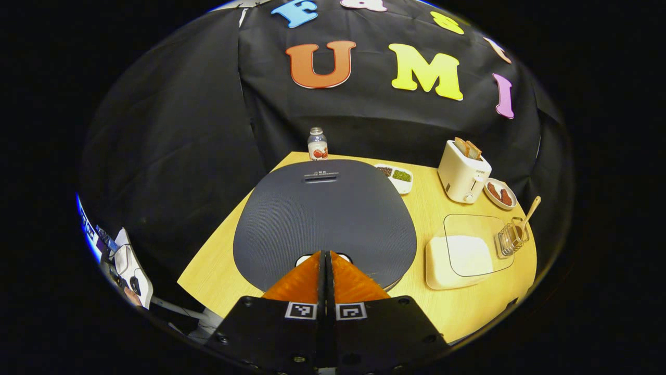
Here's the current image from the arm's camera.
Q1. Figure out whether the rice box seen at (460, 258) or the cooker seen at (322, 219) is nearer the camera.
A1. the cooker

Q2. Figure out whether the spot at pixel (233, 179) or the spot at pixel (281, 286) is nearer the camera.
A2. the spot at pixel (281, 286)

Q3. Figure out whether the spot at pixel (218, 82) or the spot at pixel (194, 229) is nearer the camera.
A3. the spot at pixel (218, 82)

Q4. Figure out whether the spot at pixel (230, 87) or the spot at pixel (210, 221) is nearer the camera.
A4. the spot at pixel (230, 87)

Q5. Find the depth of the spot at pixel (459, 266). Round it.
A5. 9 in

